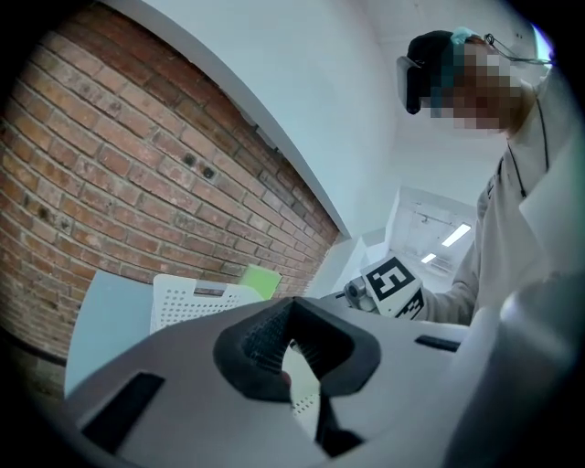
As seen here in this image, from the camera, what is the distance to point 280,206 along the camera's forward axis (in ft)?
2.098

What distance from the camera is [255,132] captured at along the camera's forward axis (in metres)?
0.432

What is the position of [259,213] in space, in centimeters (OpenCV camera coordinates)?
(-14.4, -8.0, 57.3)

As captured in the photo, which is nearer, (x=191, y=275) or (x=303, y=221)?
(x=191, y=275)

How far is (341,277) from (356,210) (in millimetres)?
560

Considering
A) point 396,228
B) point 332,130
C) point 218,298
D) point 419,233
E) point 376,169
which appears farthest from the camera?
point 396,228

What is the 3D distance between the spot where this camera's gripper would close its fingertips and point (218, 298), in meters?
0.283

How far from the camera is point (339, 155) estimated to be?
0.604m

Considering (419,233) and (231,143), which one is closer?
(231,143)

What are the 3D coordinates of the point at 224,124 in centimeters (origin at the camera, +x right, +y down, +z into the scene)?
(-22.2, -34.8, 35.2)

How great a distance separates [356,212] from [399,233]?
4.035 metres

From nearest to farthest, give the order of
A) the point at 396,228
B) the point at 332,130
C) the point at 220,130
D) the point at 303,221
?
1. the point at 220,130
2. the point at 332,130
3. the point at 303,221
4. the point at 396,228

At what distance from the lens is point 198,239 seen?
42.9 centimetres

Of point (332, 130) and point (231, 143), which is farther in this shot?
point (332, 130)

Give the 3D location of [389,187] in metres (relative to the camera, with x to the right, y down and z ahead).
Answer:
(0.887, -0.406, 1.079)

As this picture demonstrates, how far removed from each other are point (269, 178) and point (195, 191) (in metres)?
0.289

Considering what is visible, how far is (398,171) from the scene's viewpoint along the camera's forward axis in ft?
3.842

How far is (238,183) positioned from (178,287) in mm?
383

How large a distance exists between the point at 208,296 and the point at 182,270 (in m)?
0.252

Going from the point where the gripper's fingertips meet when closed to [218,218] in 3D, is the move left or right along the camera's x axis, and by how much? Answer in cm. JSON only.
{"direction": "left", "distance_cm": 27.4}

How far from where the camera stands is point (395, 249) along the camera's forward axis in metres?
5.149

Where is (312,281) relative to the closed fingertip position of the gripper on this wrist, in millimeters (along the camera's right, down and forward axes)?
(161, 387, 1056)

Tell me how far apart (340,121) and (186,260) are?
34.28 inches

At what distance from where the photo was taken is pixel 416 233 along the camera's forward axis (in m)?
3.151

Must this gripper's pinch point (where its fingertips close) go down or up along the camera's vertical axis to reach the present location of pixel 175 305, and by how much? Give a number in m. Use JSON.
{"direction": "down", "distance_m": 0.098}

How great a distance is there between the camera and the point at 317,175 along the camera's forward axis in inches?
21.41

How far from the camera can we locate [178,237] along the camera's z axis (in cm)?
37.7
